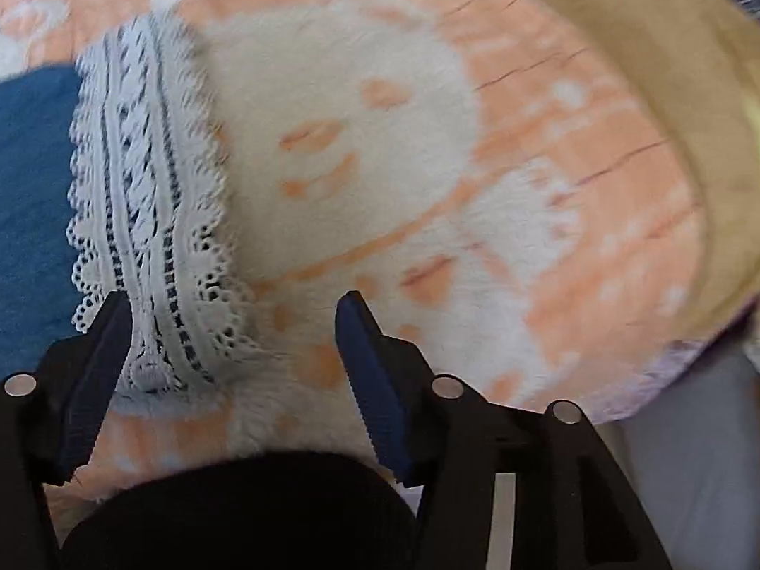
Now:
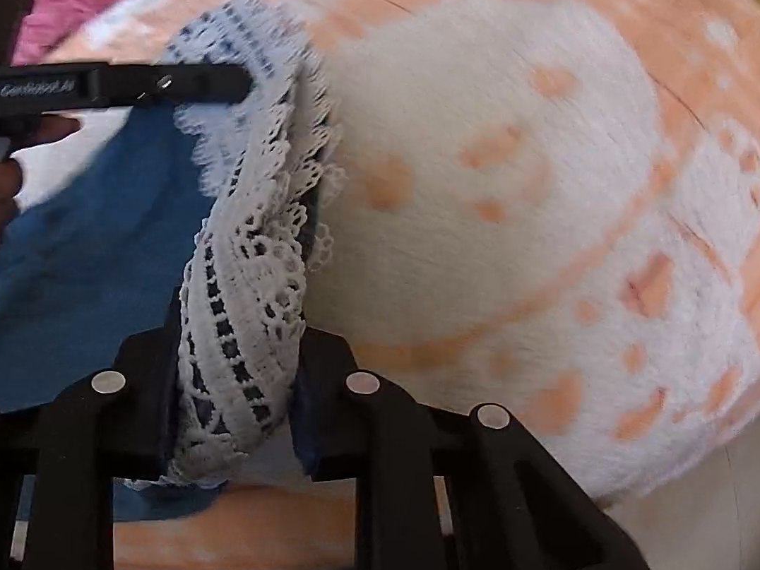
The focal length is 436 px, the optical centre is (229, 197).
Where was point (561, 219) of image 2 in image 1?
[356, 208]
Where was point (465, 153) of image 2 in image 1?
[283, 137]
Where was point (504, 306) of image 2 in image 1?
[289, 268]
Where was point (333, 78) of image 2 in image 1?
[191, 50]
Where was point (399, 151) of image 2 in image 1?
[227, 124]
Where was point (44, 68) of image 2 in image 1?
moved
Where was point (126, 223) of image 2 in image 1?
out of view
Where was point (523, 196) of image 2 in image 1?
[326, 182]
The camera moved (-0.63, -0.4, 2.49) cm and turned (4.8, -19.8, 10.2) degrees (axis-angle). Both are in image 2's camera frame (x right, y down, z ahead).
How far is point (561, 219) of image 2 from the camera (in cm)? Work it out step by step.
Same point in image 1: (356, 208)
Lens distortion: too large to triangulate
Depth ≈ 11.2 cm
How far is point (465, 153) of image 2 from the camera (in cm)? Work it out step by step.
Same point in image 1: (283, 137)
Lens distortion: too large to triangulate
Depth ≈ 14.7 cm
